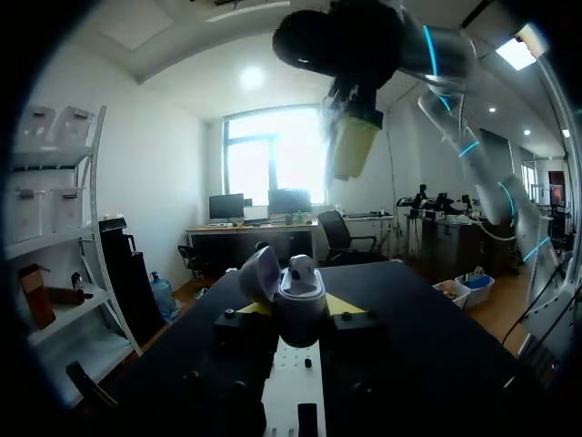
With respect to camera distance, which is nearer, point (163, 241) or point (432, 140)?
point (163, 241)

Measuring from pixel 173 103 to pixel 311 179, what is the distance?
7.220 feet

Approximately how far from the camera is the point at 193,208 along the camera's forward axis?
232.8 cm

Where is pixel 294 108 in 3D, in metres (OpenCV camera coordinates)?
(-0.081, -1.696, 2.493)

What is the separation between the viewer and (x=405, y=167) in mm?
2446

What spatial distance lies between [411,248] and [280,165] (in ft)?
6.975

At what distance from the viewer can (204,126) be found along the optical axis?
2487 mm

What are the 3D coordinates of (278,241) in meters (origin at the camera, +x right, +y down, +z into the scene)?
(-0.255, 0.229, 2.321)

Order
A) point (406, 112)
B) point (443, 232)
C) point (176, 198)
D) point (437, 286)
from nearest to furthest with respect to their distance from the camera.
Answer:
point (437, 286)
point (443, 232)
point (176, 198)
point (406, 112)

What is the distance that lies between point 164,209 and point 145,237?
42.2cm

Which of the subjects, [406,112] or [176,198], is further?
[406,112]

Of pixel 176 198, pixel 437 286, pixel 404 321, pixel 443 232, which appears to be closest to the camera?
pixel 404 321

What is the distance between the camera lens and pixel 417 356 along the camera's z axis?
0.209 metres

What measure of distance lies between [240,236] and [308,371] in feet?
7.488

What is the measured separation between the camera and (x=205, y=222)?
2.619 metres

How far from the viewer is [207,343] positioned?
0.285 m

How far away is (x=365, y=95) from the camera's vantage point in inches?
4.05

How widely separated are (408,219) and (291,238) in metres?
1.546

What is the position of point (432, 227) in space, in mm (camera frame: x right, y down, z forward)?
(1417, 45, 1692)

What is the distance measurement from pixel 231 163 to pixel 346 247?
205.7 cm

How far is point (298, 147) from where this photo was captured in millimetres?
2560

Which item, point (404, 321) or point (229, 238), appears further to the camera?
point (229, 238)

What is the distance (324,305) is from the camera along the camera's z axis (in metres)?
0.090
